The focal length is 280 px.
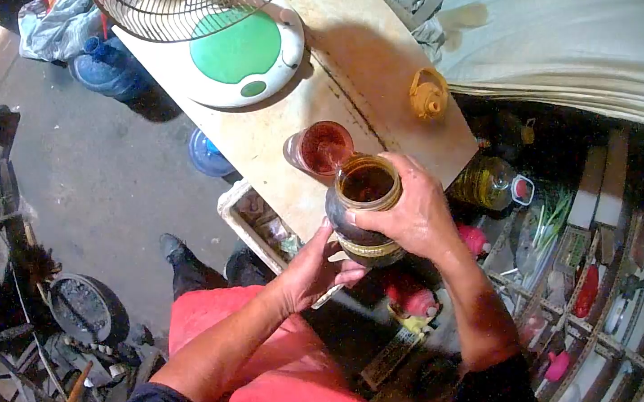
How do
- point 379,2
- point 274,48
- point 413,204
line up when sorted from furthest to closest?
point 379,2
point 274,48
point 413,204

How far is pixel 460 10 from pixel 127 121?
1.775 m

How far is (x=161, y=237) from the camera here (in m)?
1.016

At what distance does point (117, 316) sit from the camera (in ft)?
3.130

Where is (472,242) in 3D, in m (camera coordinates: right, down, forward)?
(0.725, 0.188, 1.167)

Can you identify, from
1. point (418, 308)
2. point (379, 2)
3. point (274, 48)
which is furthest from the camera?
point (418, 308)

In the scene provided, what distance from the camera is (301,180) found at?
0.537 metres

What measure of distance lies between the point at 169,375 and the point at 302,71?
1.822ft

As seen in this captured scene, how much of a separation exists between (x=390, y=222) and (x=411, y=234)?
1.11 inches

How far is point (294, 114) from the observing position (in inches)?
20.29

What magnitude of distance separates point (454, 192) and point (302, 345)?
113.2cm

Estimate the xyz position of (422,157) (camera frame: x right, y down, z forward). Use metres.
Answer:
(0.243, -0.104, 0.627)

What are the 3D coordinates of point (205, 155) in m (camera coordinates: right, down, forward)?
(-0.354, -0.142, 0.787)

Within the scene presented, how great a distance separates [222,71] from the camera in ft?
1.368

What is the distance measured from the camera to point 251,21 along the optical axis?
41.0 centimetres

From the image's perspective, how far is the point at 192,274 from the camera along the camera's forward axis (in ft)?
3.246

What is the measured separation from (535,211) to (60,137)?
2.377 meters

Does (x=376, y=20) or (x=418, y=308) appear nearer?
(x=376, y=20)

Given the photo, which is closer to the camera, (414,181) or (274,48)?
(414,181)

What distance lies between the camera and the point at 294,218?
54.6 centimetres

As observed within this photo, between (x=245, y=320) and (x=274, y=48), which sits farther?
(x=274, y=48)

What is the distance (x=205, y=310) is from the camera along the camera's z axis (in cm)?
62.9

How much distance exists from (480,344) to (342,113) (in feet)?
1.568
